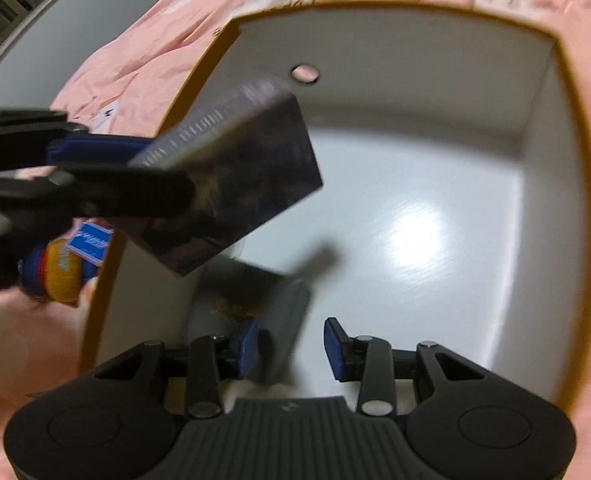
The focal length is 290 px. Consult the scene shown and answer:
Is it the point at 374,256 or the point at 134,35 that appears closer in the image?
the point at 374,256

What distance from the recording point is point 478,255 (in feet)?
0.536

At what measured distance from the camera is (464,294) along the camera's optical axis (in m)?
0.159

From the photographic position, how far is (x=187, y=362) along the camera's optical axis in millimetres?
78

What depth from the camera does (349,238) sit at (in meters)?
0.194

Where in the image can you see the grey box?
[273, 324]

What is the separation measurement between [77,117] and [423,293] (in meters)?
0.525

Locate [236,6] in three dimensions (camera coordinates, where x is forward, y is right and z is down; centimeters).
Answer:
(34.0, -8.9, -36.3)

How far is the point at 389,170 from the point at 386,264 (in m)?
0.070

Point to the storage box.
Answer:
(540, 210)

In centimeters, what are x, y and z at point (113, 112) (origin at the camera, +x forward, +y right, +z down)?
(35.1, -27.3, -19.7)

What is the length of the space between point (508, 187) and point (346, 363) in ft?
0.570

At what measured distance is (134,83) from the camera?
0.352 metres

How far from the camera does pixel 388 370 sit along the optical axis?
0.073 m

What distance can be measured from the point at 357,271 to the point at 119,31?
69.07 inches

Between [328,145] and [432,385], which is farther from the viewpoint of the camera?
[328,145]

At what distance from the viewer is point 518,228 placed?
15.6 centimetres

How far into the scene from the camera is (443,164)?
0.190 m

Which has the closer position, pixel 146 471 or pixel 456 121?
pixel 146 471
